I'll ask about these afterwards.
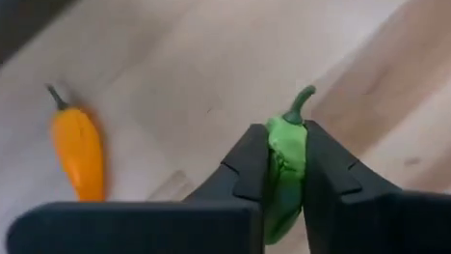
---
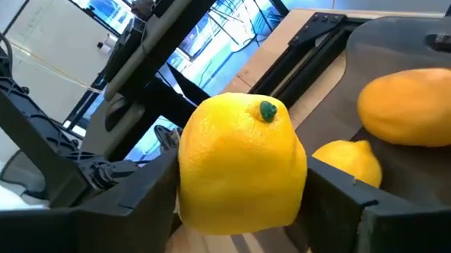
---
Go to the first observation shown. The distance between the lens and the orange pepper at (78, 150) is 140 millimeters.
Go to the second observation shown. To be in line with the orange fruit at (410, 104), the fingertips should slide 120 millimeters to the right.
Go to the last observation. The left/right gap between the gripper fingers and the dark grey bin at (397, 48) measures 138 millimeters to the right.
